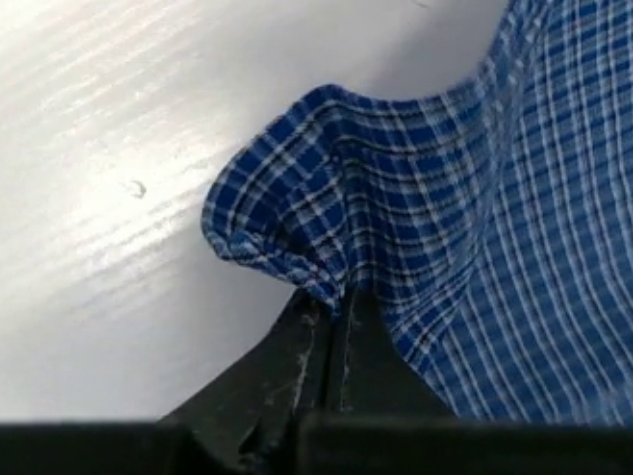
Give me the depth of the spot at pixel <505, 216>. 216mm
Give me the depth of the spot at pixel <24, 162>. 228mm
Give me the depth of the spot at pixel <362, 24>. 223mm
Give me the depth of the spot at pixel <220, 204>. 162mm
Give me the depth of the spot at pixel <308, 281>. 144mm
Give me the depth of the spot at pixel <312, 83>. 226mm
